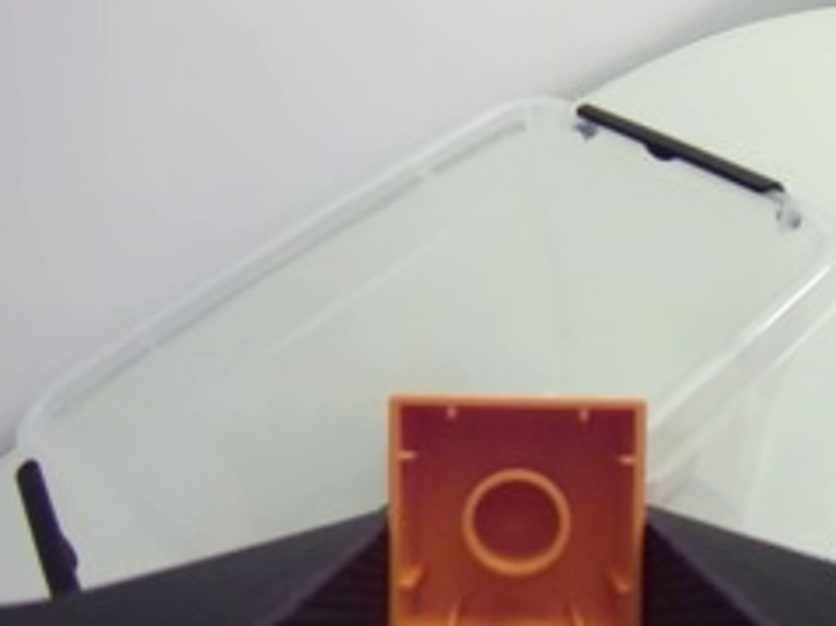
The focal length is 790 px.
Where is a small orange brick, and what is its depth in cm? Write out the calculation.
Position in the image: (519, 473)
Opposite edges: (390, 521), (641, 521)
Span in the image = 641 - 390 = 251 px
True span ≈ 3.2 cm
Depth = focal length · true span / span in the image = 790 · 3.2 / 251 = 10.1 cm
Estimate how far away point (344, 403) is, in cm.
36.7
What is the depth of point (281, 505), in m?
0.36
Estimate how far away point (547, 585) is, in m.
0.10
